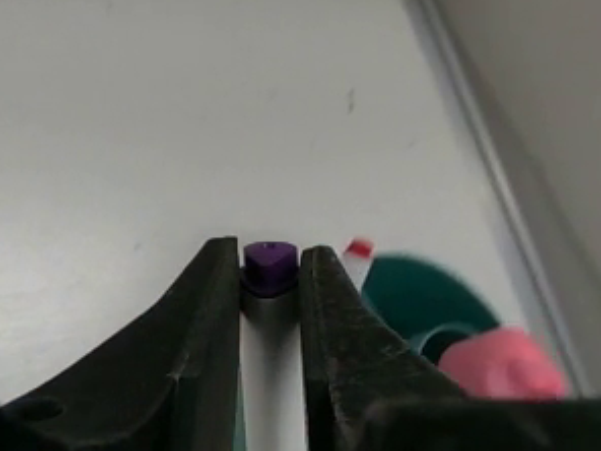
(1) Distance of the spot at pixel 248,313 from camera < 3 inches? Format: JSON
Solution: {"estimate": false}
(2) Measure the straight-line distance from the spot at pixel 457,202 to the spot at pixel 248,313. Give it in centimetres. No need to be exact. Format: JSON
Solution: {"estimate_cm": 45}
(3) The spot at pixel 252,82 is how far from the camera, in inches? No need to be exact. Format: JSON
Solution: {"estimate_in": 20}
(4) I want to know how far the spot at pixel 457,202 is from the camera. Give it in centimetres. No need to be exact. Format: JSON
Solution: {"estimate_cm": 58}
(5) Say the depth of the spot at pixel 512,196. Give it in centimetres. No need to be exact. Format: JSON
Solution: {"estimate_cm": 64}
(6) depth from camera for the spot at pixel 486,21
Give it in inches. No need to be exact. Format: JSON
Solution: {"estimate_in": 27}
